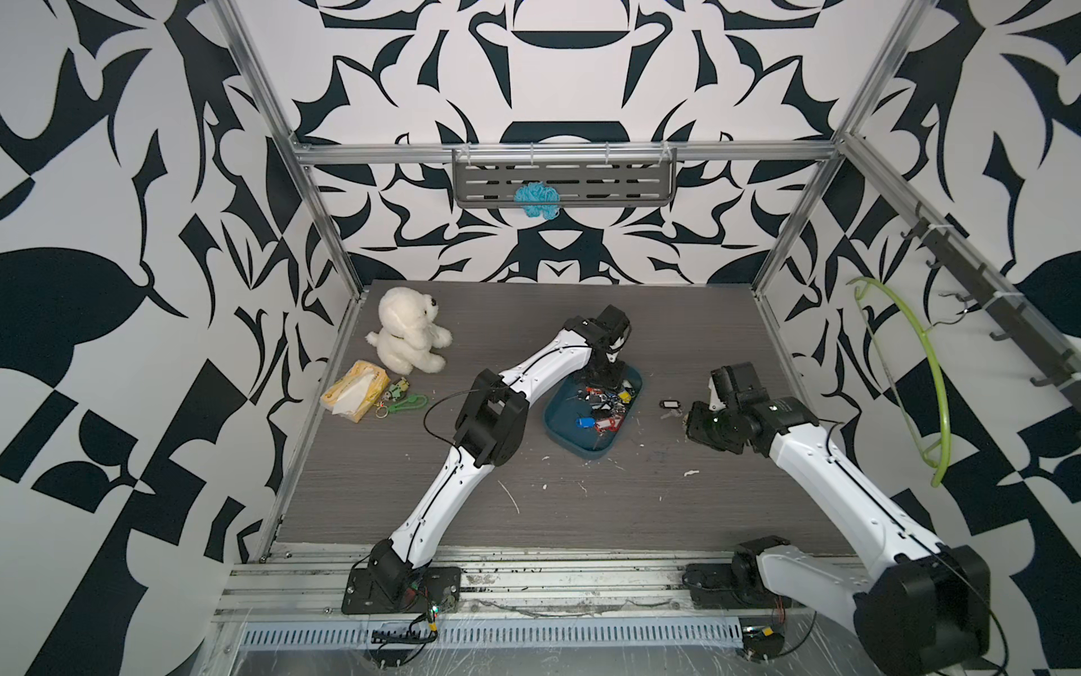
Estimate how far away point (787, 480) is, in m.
0.55
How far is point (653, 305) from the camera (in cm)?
123.0
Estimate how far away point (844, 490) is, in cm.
47.8
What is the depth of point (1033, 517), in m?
0.59
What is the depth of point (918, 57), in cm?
77.1
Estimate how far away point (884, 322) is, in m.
0.83
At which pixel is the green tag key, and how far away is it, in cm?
(396, 398), 98.4 cm
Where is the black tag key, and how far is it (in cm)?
(674, 407), 98.5 cm
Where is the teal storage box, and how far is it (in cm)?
(561, 414), 96.9 cm
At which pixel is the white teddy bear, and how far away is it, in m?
(410, 338), 0.923 m
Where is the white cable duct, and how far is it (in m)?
(352, 634), 0.715 m
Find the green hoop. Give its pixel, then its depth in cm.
(941, 475), 65.7 cm
